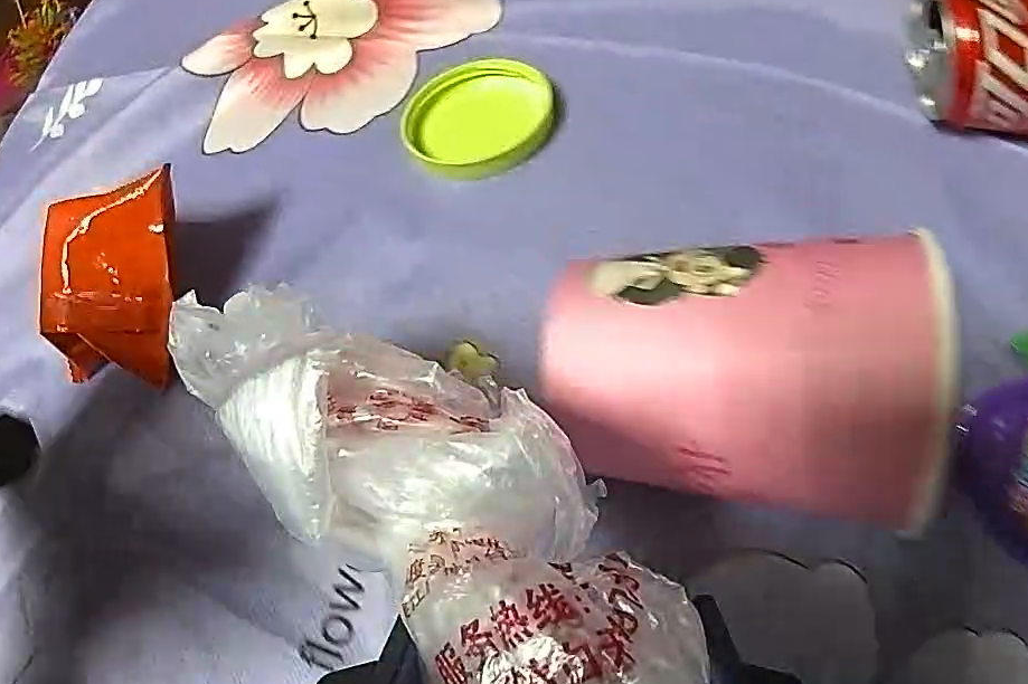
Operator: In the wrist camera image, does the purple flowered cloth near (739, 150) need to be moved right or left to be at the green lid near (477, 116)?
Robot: Left
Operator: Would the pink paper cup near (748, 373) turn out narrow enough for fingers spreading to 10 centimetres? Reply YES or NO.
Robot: YES
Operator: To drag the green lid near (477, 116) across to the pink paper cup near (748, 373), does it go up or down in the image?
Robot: Down
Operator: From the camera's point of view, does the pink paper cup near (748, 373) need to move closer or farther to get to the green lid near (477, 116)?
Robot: Farther
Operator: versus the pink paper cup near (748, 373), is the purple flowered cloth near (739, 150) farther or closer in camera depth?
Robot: Farther
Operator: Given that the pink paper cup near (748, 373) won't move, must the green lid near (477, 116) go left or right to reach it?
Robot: Right
